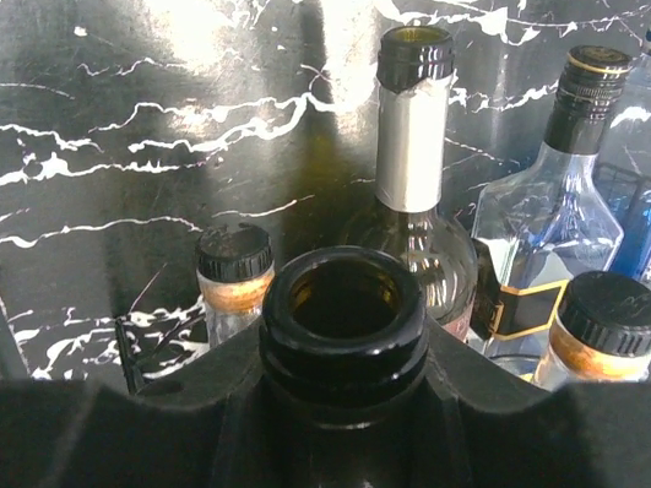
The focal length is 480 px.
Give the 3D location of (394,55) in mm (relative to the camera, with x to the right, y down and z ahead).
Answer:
(25, -68, 170)

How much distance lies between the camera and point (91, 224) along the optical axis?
21.5 cm

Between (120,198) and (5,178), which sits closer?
(5,178)

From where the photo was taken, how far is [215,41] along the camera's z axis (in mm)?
197

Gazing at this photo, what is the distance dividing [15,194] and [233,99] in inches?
3.74

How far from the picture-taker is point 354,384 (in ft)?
0.255

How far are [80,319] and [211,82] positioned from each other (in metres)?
0.129

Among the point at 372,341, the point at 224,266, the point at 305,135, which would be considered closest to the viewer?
the point at 372,341

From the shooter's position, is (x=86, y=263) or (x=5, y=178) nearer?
(x=5, y=178)

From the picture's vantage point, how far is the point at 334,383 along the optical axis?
0.078m

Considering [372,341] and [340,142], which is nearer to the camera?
[372,341]

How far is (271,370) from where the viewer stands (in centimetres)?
8.2

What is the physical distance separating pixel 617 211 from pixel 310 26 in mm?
216

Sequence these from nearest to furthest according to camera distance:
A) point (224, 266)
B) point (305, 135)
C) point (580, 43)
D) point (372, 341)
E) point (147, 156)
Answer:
point (372, 341)
point (224, 266)
point (147, 156)
point (305, 135)
point (580, 43)

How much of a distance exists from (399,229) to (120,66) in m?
0.131

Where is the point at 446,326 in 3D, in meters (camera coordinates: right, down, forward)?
(0.058, 0.039, 0.227)

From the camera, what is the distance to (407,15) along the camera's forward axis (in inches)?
8.96

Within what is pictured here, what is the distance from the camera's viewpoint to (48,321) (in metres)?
0.230

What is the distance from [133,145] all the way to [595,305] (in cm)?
18.4

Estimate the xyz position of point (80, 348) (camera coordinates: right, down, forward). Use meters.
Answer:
(-0.121, 0.052, 0.245)

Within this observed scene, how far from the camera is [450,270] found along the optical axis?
0.229 meters

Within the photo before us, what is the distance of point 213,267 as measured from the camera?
0.178 m

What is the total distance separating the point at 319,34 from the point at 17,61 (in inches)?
4.63
